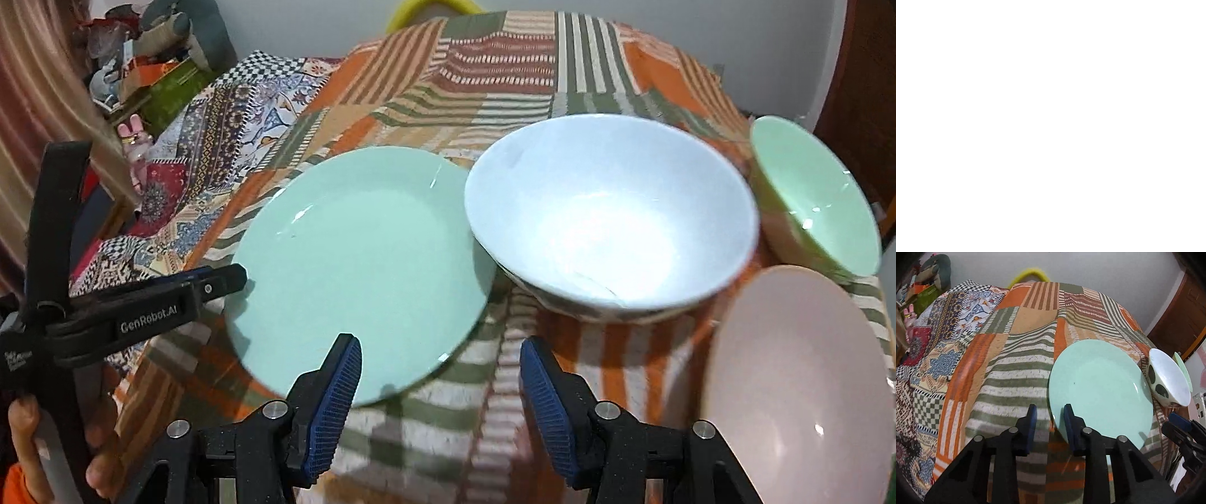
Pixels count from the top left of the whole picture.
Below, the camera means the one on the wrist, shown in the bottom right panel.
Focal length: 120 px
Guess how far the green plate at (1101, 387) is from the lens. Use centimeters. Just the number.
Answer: 15.2
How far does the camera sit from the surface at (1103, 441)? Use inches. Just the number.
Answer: 2.6
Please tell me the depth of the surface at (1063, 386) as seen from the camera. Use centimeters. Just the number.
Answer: 13.7
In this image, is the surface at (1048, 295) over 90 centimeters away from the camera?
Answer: nope
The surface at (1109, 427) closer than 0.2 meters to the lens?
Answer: yep
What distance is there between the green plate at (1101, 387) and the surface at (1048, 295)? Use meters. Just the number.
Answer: 0.394
